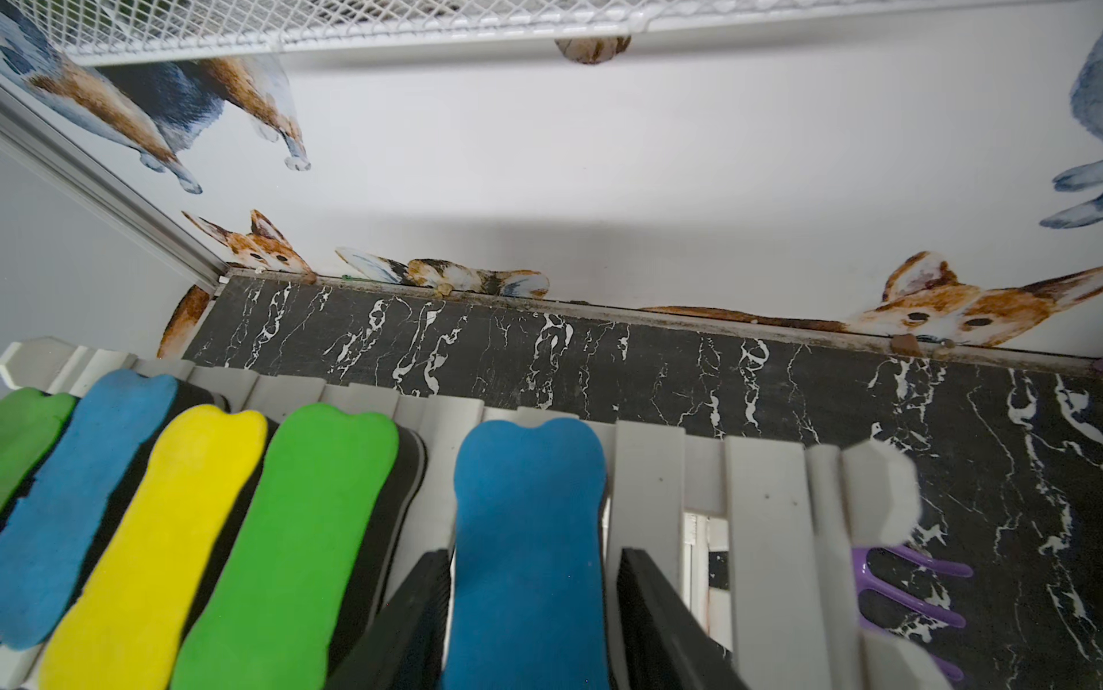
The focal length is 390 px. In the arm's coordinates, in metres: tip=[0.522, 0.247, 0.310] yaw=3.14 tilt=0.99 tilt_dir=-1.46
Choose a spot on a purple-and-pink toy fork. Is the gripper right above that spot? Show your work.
Purple-and-pink toy fork: at (867, 581)
Spot straight below the gripper: (537, 570)
Error right in the image: about 0.220 m
Error up in the image: about 0.002 m
Image right, in the arm's axes = (cos(yaw), sin(yaw)) = (cos(3.14), sin(3.14)) = (-1.000, 0.002)
Image up, in the arm's axes = (-sin(yaw), cos(yaw)) = (-0.002, -1.000)
Move = error right * image right + error up * image up = 0.220 * (-1.000, 0.002) + 0.002 * (-0.002, -1.000) = (-0.220, -0.002) m
Target = tip + move = (0.522, 0.247) + (-0.220, -0.002) = (0.302, 0.245) m
Distance to move = sqrt((-0.220)^2 + (-0.002)^2) = 0.220 m
Lined up (within 0.02 m)? 0.220 >= 0.02, so no
